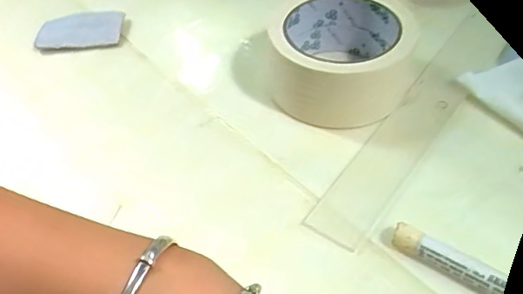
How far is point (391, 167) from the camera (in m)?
0.34
